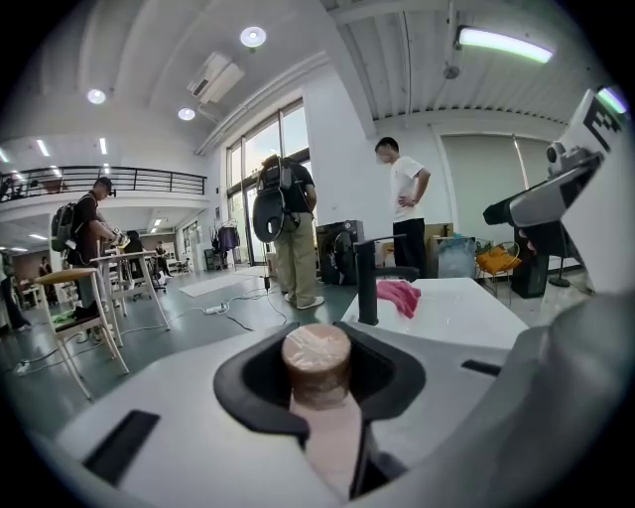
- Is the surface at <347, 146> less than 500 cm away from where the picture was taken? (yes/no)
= Yes
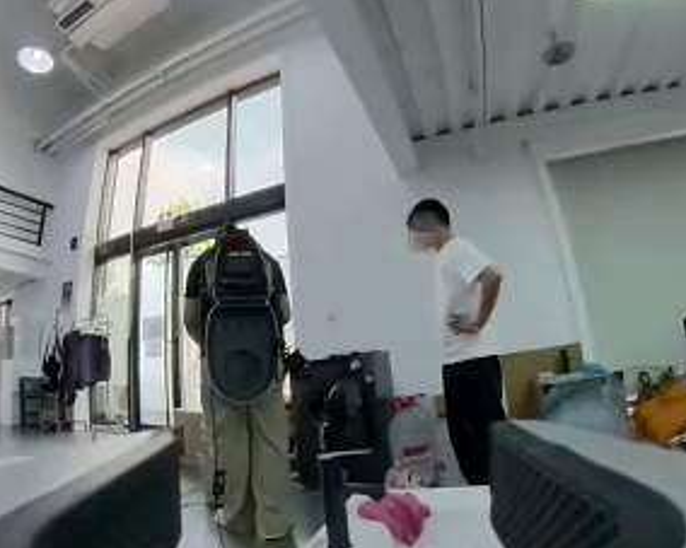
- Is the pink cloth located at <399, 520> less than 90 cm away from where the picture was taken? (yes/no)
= Yes
